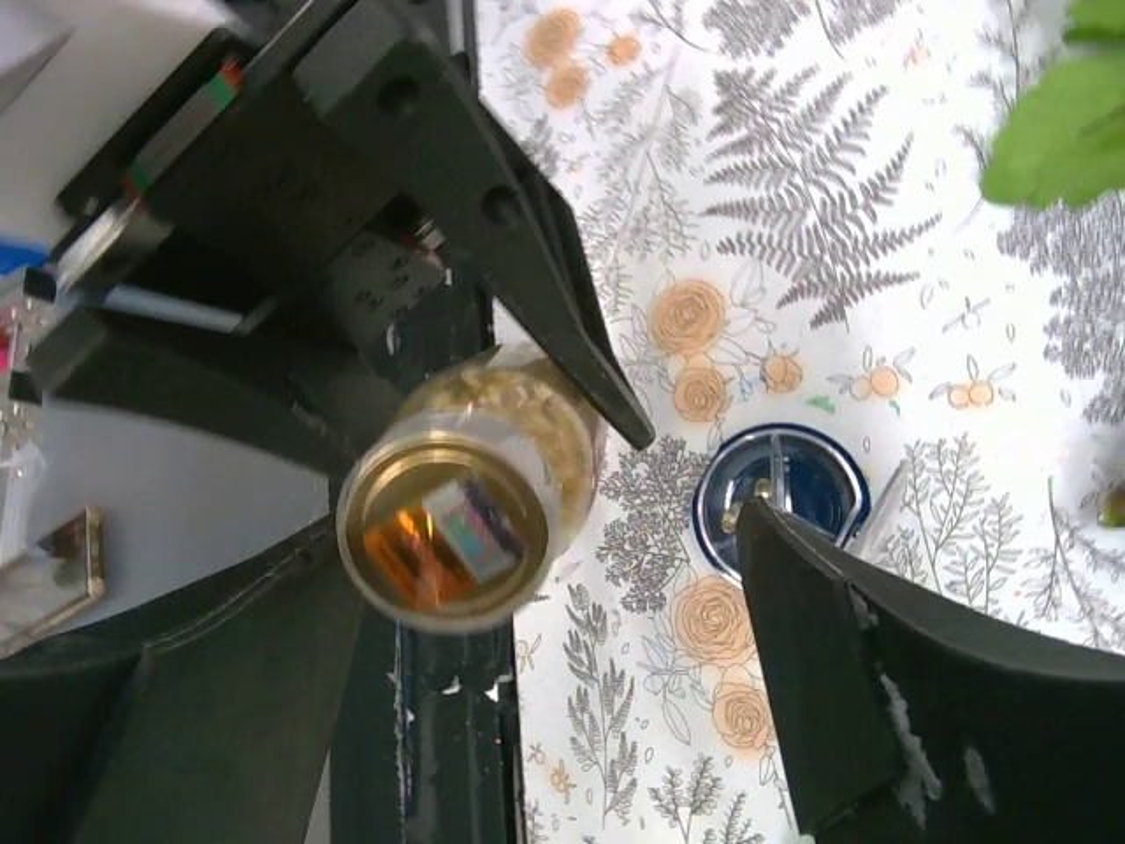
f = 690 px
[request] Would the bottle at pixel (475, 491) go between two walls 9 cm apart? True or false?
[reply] true
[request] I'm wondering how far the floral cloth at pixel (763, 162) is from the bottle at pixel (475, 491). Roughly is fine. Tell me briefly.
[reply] Looks like 29 cm.
